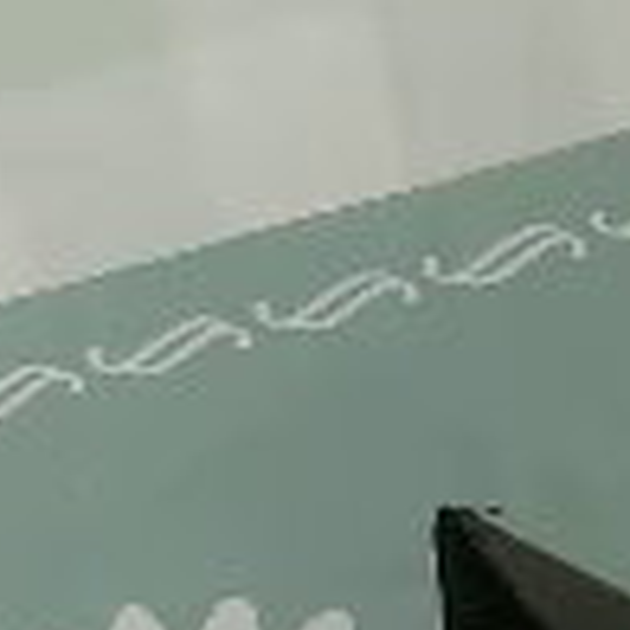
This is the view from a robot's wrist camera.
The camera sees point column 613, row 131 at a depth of 31.5 centimetres.
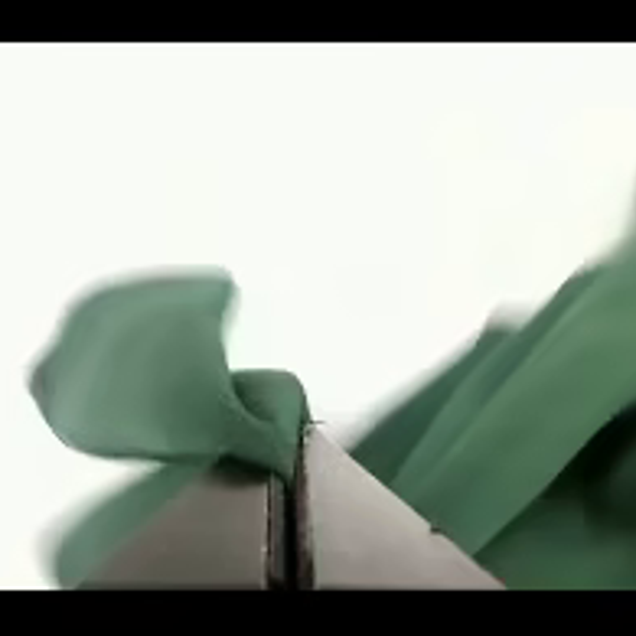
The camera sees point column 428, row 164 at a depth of 45.7 centimetres.
